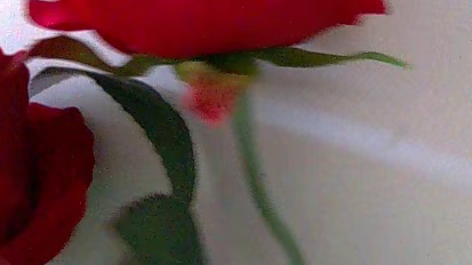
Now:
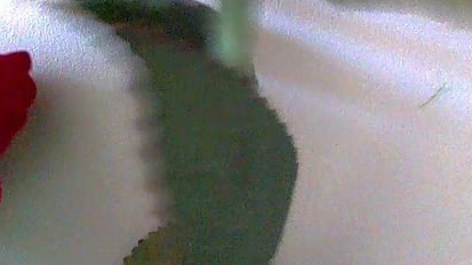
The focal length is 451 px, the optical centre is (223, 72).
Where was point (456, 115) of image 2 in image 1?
[410, 155]
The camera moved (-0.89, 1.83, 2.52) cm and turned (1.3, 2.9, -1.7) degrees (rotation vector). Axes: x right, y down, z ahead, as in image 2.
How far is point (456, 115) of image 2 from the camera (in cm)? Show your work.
Same point in image 1: (410, 155)
Lens distortion: small
Corrected for the turn = (410, 155) rotated by (-1.3, -2.9, 1.7) degrees = (382, 169)
Disparity in x = 382 − 456 = -74 px
Pixels from centre = 382 − 223 = 159 px
Depth = (focal length × move right − pixels from centre × move ahead) / disparity = (451 × (-0.89) − 159 × 2.52) / (-74) = (-401.39 − 400.68) / (-74) = -802.07 / (-74) = 10.8 cm
